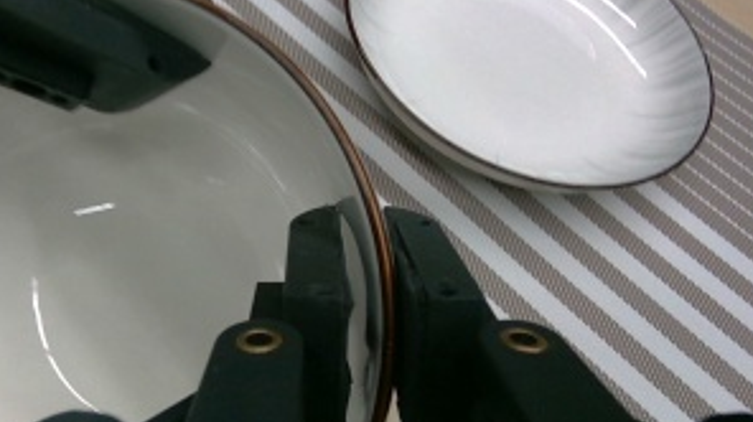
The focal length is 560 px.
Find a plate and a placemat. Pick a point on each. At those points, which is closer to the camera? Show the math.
Plate: pixel (532, 52), depth ≈ 29.0 cm
Placemat: pixel (685, 270), depth ≈ 24.9 cm
Compare the depths: 24.9 < 29.0
Closer: placemat
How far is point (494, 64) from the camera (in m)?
0.282
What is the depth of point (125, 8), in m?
0.093
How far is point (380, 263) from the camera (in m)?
0.078
